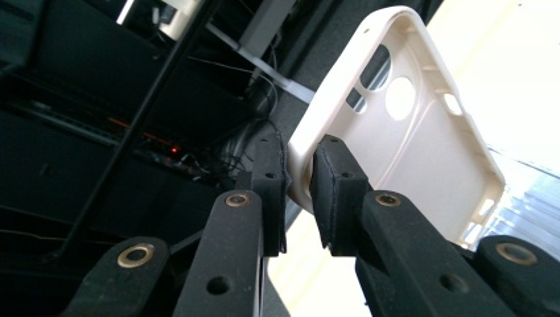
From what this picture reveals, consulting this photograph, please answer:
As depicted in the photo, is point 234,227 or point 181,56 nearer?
point 234,227

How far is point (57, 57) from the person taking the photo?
1.234 metres

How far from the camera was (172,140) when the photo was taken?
5.526 ft

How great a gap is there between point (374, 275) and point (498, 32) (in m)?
0.309

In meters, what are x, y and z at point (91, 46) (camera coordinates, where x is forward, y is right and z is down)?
(1.210, -0.796, -0.474)

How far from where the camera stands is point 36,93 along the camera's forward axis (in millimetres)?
1325

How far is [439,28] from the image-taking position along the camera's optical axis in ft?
1.117

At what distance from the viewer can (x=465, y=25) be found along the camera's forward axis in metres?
0.317

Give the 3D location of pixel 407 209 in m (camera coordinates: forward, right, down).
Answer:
(0.069, 0.031, 0.012)

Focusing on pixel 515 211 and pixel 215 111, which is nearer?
pixel 515 211

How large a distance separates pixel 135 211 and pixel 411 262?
128.4 cm

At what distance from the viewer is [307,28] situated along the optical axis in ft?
5.633

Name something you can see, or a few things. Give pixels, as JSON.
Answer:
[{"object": "case", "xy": [403, 124]}]

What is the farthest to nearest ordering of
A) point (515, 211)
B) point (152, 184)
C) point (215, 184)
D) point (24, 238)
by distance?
point (215, 184), point (152, 184), point (24, 238), point (515, 211)

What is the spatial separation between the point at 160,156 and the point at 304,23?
3.881 ft

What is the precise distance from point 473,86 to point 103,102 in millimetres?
1641

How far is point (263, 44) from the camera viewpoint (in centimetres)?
145.9

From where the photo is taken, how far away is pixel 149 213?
3.954 feet
